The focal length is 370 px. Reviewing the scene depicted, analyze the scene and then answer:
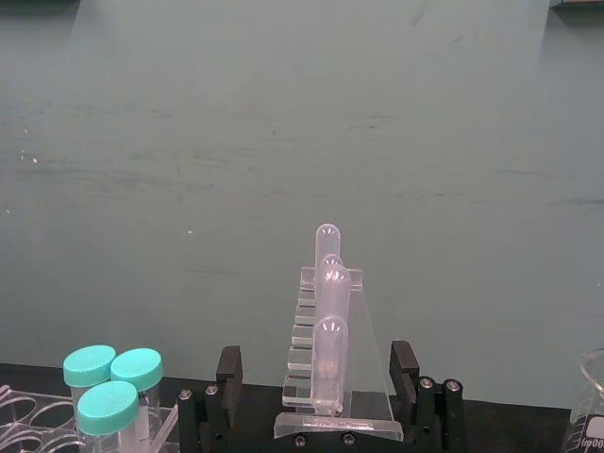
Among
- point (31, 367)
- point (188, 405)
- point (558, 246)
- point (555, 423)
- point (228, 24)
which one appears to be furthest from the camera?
point (558, 246)

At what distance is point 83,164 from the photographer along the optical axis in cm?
74.7

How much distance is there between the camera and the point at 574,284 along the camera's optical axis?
2.372ft

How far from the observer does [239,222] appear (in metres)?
0.755

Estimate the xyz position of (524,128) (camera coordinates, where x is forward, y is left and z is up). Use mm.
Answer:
(645, -392, 173)

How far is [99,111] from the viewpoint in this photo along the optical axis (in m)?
0.714

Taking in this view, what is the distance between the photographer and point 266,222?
74.9cm

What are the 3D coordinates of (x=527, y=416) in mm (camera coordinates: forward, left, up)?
(376, -232, -193)

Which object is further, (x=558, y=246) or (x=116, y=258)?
(x=116, y=258)

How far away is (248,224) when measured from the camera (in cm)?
75.4

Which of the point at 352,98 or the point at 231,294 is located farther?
the point at 231,294

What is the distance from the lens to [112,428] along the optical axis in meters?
0.217

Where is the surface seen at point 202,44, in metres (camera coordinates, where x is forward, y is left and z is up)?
(0.659, 0.175, 0.327)

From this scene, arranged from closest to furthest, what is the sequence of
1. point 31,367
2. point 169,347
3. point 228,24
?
point 31,367 < point 228,24 < point 169,347

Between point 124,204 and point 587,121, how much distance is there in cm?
87.8

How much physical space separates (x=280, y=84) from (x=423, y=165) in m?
0.298

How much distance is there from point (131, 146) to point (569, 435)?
775 millimetres

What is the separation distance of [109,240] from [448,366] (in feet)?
2.587

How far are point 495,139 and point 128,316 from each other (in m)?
0.842

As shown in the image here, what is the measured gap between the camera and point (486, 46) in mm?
616

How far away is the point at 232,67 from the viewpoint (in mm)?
665

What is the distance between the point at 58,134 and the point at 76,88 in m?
0.101

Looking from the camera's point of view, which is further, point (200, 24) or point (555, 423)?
point (200, 24)
